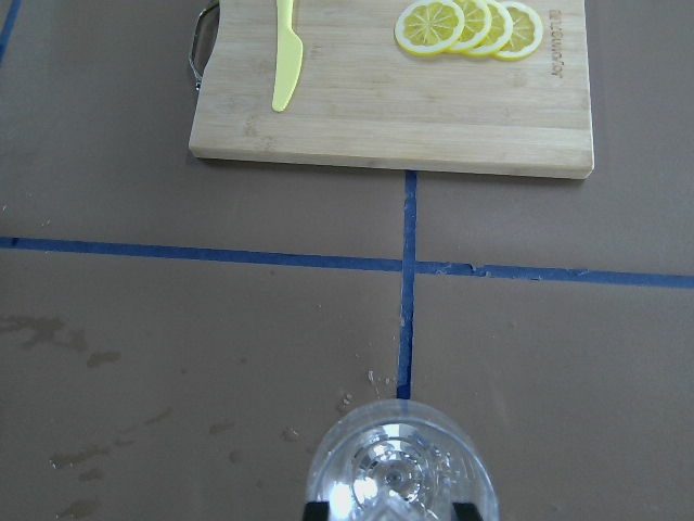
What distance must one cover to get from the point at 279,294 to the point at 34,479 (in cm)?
22.2

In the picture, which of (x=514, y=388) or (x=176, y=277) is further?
(x=176, y=277)

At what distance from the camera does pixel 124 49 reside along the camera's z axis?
0.47 metres

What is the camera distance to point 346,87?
428 millimetres

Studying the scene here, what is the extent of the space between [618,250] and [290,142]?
0.903ft

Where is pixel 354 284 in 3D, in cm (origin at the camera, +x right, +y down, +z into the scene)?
(0.4, 2.1, 39.5)

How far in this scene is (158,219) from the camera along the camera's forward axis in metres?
0.42

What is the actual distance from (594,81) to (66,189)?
468mm

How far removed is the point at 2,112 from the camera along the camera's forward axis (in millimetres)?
462

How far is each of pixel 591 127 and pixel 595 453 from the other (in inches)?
9.81

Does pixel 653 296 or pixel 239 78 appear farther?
pixel 239 78

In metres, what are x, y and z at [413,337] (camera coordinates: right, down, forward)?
(0.050, 0.059, 0.381)

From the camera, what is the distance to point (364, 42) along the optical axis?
1.443 ft

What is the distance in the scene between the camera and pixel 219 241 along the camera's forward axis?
41.2 centimetres

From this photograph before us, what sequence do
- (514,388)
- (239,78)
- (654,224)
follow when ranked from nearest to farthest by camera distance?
1. (514,388)
2. (654,224)
3. (239,78)

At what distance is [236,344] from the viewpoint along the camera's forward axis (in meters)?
0.39

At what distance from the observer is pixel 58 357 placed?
39.1 cm

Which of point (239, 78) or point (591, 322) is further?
point (239, 78)

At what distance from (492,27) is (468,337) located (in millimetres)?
262

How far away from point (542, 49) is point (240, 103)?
262 millimetres

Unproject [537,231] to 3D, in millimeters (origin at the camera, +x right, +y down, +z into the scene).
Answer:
(151, -22, 400)

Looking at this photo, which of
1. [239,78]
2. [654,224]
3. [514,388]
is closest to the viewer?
[514,388]

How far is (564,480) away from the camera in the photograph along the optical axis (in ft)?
1.14
